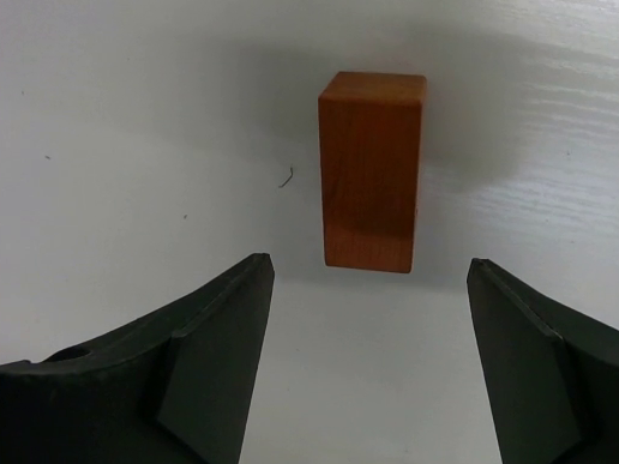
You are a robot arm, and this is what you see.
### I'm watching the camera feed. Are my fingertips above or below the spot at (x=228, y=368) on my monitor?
Above.

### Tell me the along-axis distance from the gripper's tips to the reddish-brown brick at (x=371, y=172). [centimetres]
1.7 centimetres forward.

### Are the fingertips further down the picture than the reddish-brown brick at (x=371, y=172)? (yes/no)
Yes.

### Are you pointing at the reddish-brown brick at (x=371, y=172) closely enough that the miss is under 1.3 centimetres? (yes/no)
No

